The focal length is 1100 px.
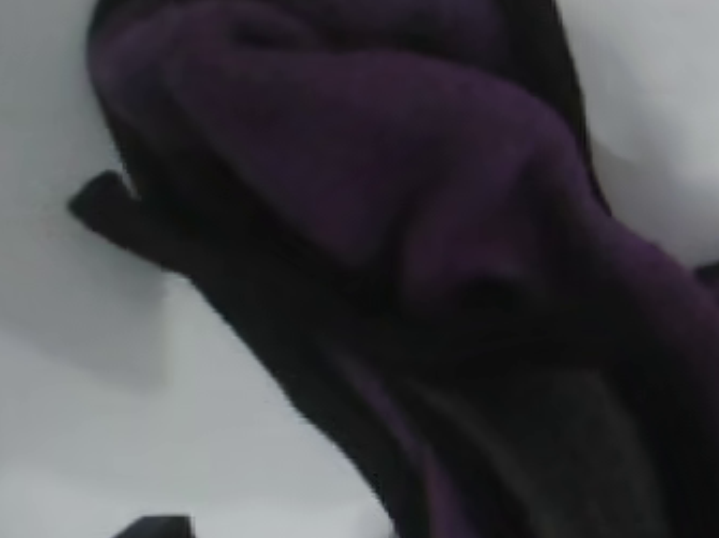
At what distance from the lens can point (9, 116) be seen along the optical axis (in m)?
0.156

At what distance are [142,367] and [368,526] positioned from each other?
39 mm

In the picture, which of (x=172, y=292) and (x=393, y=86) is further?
(x=172, y=292)

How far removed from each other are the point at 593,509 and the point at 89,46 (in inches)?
3.38

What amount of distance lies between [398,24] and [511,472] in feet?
0.187

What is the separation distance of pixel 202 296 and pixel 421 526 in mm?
44

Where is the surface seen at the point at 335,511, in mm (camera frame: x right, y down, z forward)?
(-3, 35, 160)

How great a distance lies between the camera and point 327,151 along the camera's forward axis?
13.1 centimetres

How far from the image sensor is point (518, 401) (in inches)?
4.96

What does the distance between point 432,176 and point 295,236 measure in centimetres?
1.9

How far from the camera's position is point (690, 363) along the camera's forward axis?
0.129m

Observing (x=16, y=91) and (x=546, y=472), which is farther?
(x=16, y=91)

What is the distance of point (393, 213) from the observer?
0.436 ft

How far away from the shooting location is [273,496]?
0.161m

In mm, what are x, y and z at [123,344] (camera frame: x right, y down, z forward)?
(-33, 11, 159)

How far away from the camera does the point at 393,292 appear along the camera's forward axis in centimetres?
13.6

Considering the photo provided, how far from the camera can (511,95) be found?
0.434ft

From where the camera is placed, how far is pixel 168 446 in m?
0.161

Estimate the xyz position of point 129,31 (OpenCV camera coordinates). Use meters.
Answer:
(-0.027, -0.029, 0.138)
